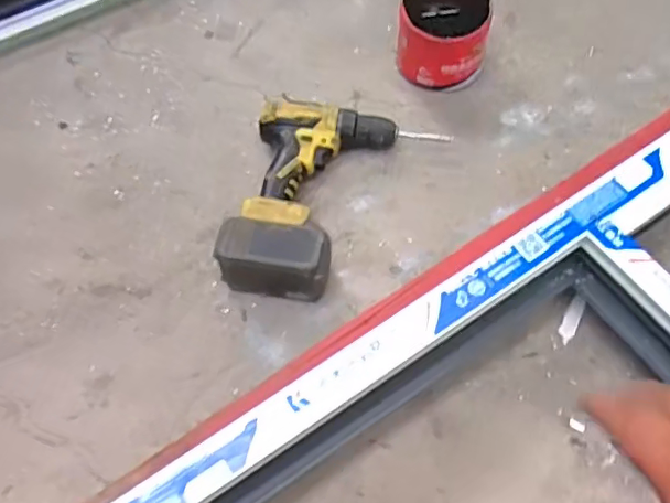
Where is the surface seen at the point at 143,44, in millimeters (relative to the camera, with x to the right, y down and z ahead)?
(-245, -265, 809)

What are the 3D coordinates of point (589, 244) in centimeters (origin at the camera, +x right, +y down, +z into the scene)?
(23.0, -0.6, 57.2)

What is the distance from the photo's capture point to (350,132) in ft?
2.312

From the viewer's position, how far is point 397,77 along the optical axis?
78.0cm

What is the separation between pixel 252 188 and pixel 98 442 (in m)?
0.310

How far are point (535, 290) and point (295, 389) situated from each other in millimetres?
256

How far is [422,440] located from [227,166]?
1.220 ft

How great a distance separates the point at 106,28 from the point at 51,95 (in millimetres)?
117

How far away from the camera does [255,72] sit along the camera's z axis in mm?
780

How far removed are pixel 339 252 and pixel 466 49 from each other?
11.03 inches

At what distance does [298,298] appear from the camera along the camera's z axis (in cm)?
64.5

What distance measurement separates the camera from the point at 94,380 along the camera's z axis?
627 mm

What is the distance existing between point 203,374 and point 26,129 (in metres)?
0.378

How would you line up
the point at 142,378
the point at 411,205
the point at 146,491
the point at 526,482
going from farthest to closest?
1. the point at 411,205
2. the point at 142,378
3. the point at 526,482
4. the point at 146,491

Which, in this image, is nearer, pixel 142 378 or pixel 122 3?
pixel 142 378

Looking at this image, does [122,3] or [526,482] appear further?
[122,3]

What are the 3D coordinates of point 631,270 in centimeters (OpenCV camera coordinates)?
(26.2, 1.7, 55.6)

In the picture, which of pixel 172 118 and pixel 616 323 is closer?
pixel 616 323

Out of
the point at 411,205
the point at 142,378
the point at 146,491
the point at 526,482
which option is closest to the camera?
the point at 146,491

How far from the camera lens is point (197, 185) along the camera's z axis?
727 millimetres

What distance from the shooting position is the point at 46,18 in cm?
84.1

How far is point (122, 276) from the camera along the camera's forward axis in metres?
0.678

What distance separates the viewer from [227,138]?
0.744m
